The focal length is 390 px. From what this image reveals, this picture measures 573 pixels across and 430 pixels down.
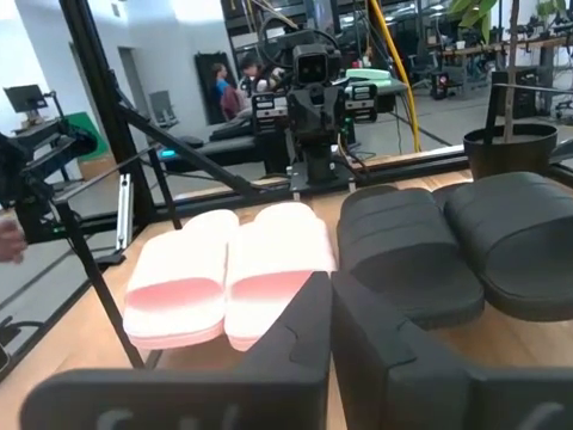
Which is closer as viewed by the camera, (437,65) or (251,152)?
(251,152)

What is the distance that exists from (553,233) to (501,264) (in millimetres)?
41

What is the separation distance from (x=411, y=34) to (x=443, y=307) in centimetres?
492.3

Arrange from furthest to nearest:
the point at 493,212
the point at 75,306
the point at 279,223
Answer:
the point at 75,306, the point at 279,223, the point at 493,212

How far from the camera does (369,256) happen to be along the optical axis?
0.298 meters

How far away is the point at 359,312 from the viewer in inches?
3.07

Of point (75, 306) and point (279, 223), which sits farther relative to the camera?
point (75, 306)

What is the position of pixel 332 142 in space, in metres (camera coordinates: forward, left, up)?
(0.739, -0.089, 0.138)

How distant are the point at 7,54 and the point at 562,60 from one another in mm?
6217

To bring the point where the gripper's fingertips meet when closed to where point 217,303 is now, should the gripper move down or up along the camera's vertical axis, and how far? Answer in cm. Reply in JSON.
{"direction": "down", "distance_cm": 5.2}

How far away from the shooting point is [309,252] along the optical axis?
1.079 feet

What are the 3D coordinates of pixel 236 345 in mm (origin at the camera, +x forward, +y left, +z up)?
(284, 36, -96)

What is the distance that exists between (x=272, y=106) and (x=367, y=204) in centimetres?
27.0

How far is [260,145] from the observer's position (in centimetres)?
108.5

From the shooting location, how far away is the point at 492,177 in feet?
1.114

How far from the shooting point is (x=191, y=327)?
298mm

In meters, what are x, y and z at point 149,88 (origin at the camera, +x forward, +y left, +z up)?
(5.079, 1.776, 1.642)

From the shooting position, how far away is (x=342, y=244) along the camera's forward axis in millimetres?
346

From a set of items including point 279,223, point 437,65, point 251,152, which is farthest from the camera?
point 437,65

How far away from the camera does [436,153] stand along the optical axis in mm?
803

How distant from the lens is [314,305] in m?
0.081

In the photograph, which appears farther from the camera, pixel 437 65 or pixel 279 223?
pixel 437 65

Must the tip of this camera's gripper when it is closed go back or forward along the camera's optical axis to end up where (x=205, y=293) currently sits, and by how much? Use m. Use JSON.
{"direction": "forward", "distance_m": 0.211}

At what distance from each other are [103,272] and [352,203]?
0.415 metres

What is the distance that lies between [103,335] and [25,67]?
5.547 m

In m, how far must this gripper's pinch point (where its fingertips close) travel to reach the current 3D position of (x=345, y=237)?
0.240

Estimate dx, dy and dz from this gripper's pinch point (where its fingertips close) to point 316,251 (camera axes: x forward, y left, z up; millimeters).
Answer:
(221, -13, -12)
